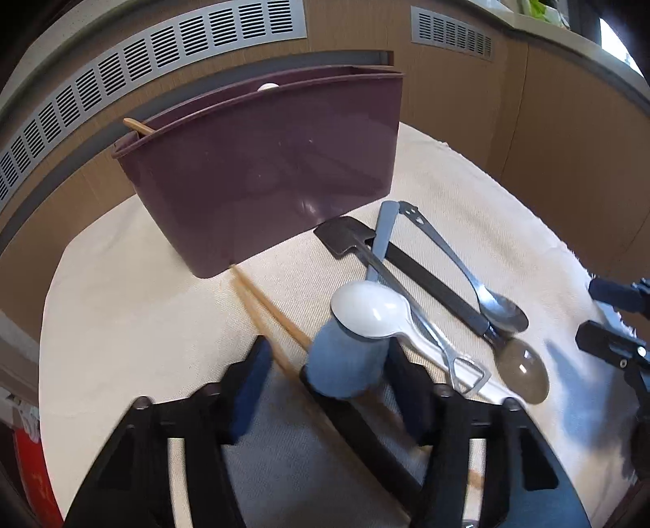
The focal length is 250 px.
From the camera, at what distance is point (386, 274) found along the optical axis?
148 mm

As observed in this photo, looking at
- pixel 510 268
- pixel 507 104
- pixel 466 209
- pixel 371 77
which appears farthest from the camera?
pixel 507 104

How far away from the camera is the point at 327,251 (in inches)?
6.60

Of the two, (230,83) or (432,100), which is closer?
(230,83)

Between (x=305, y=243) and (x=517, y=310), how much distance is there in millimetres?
152

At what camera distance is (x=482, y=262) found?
0.15 m

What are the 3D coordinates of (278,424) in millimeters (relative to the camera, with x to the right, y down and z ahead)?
(-23, 72, 103)

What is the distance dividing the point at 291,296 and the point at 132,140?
14.1cm

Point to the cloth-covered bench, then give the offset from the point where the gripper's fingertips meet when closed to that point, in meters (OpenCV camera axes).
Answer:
(143, 316), offset (-0.133, -0.004, 0.014)

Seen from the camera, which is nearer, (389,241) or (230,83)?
(389,241)

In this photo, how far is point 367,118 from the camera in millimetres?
136

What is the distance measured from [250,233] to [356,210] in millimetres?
85

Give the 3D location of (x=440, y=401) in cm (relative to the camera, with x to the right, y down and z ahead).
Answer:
(3.9, 4.3, 7.0)

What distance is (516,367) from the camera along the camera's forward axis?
0.10m

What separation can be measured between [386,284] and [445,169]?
5.84 inches

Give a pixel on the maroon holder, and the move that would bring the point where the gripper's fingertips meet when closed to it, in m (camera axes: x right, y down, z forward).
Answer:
(263, 171), offset (-0.035, -0.093, -0.001)

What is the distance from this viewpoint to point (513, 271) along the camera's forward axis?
14.1cm

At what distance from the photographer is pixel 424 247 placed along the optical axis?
16.4 centimetres

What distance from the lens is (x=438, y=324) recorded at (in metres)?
0.13
